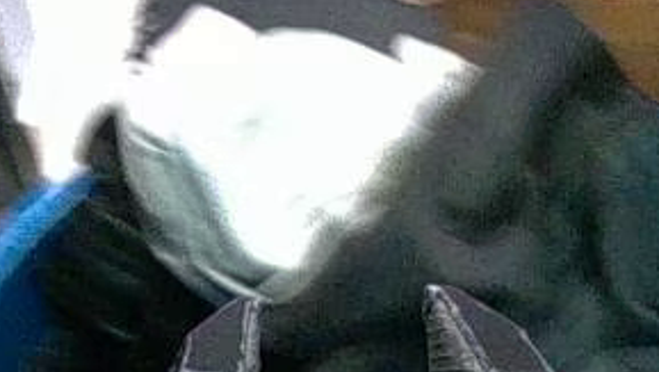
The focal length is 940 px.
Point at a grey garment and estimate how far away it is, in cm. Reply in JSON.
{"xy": [575, 204], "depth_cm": 28.1}
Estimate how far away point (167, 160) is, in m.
0.303
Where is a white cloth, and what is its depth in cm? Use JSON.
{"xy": [261, 142], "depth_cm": 29.7}
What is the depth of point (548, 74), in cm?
27.9
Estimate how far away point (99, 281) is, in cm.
32.3
